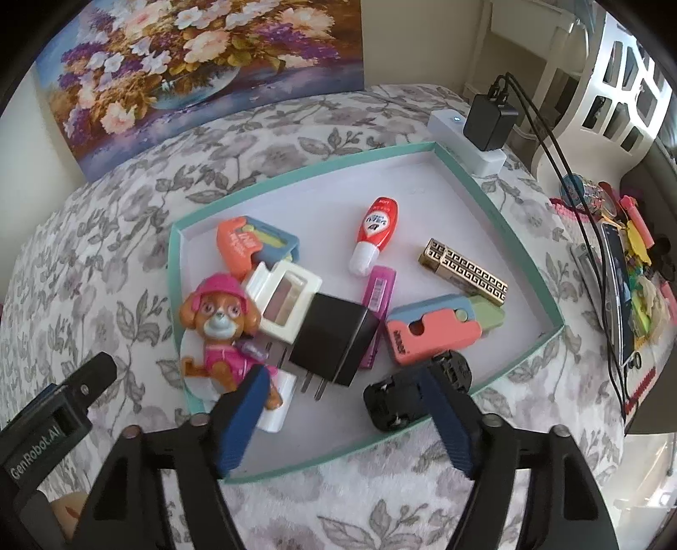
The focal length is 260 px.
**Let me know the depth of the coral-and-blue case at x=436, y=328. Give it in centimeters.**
17.4

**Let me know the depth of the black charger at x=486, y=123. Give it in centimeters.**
21.0

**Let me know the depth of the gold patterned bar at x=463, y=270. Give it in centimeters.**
19.5

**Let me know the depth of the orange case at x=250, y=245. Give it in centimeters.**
19.1

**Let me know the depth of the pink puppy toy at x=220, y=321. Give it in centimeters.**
12.4

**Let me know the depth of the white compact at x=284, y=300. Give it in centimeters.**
17.5

